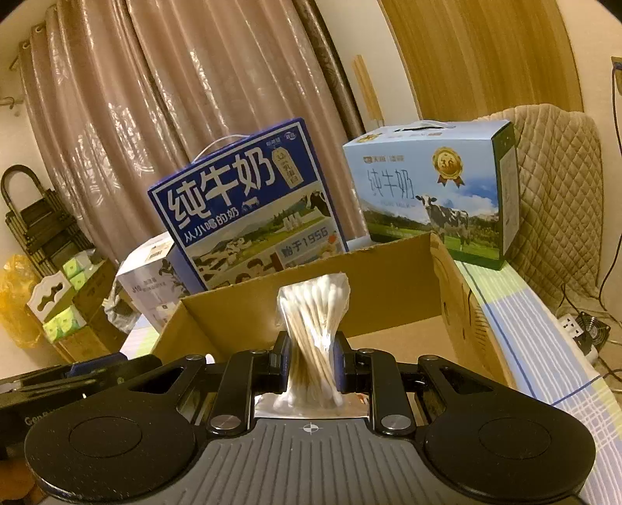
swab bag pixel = x=311, y=330
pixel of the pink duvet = pink duvet not found
